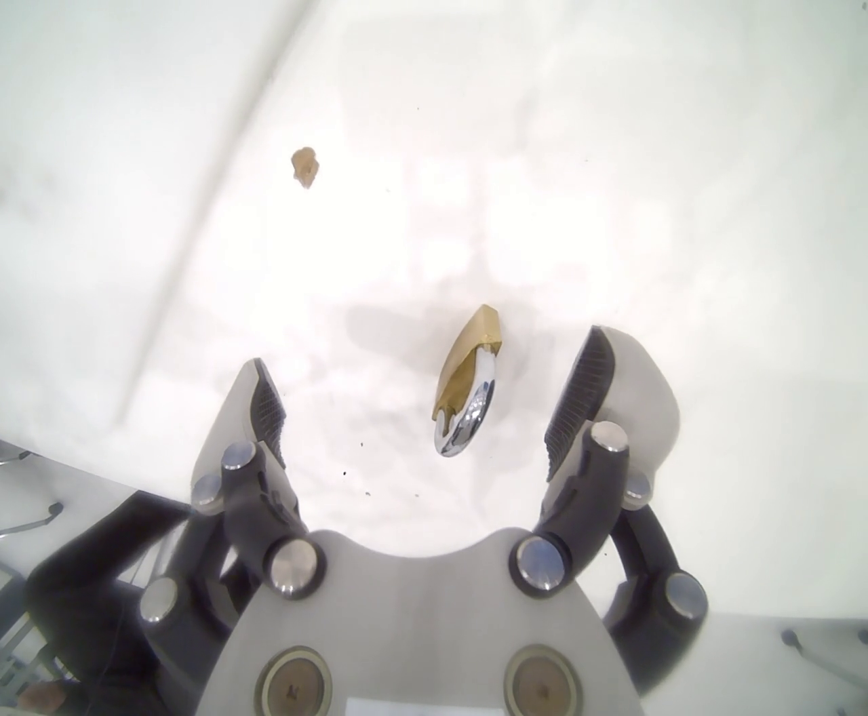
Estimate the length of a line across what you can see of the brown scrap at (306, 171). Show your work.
Actual span ~ 1.5 cm
Edges: (302, 148), (309, 187)
Span in the image = sqrt((309 - 302)**2 + (187 - 148)**2) = 40 px
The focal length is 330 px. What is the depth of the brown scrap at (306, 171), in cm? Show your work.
Depth = focal length * actual span / span in the image = 330 * 1.5 / 40 = 12.4 cm
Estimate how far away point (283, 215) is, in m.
0.14
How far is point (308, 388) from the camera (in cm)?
17.6
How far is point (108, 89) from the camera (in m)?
0.12
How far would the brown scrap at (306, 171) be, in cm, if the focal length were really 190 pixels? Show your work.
Depth = focal length * actual span / span in the image = 190 * 1.5 / 40 = 7.1 cm
